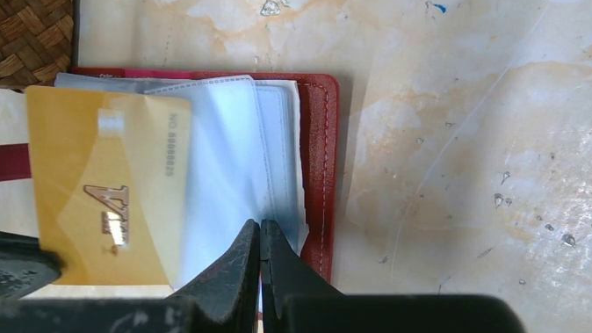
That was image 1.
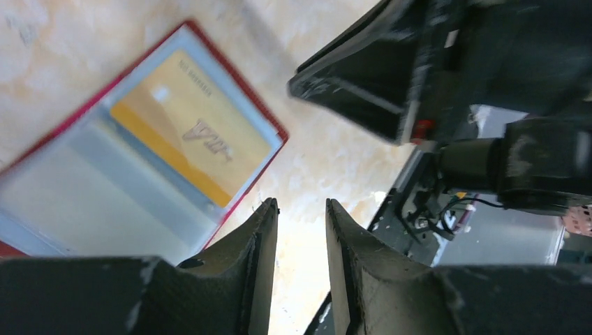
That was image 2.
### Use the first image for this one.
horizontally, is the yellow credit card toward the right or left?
left

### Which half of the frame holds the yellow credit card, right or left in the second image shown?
left

